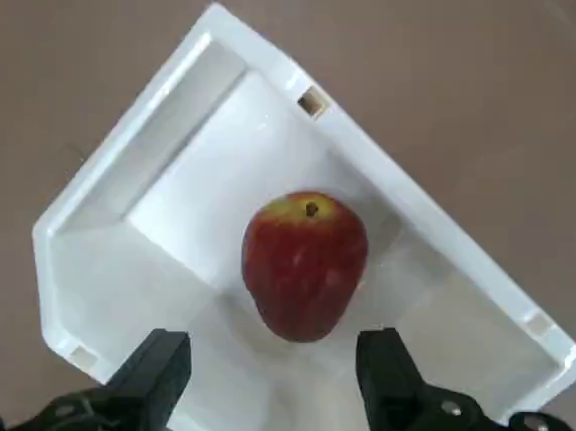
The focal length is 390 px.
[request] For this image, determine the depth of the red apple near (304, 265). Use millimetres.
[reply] 198
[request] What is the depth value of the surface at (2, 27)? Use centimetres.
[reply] 23.7
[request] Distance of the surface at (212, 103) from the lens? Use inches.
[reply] 9.4
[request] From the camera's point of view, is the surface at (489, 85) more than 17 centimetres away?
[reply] yes
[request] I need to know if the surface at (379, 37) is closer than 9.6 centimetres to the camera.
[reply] no
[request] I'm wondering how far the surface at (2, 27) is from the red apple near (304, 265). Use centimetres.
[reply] 22.9
